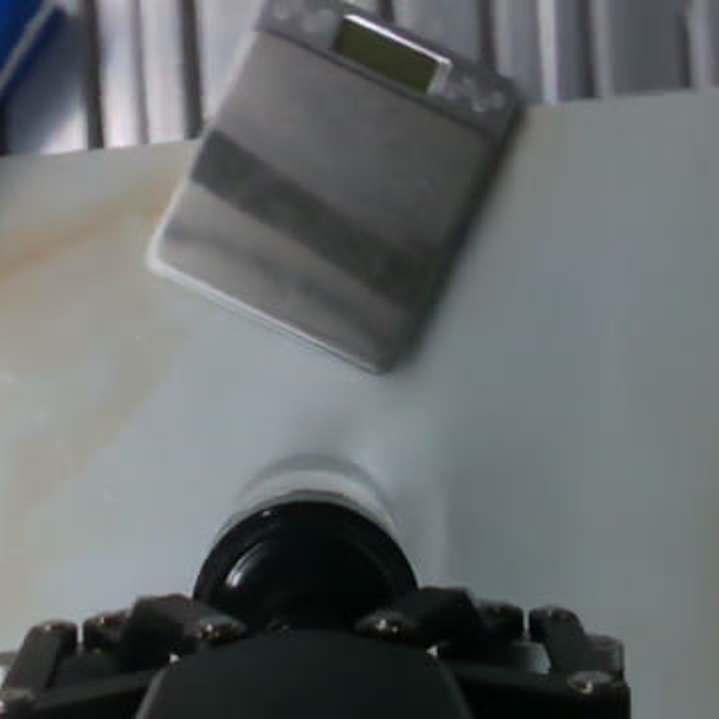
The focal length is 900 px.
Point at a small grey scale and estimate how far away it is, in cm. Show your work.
Position in the image: (318, 218)
Opposite edges: (214, 121), (461, 234)
Size in the image = sqrt((461 - 214)^2 + (234 - 121)^2) = 272 px
True size ≈ 10.4 cm
Depth = focal length * true size / size in the image = 900 * 10.4 / 272 = 34.4 cm
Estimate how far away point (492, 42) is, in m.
0.360
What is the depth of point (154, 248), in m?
0.346
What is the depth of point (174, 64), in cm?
36.2
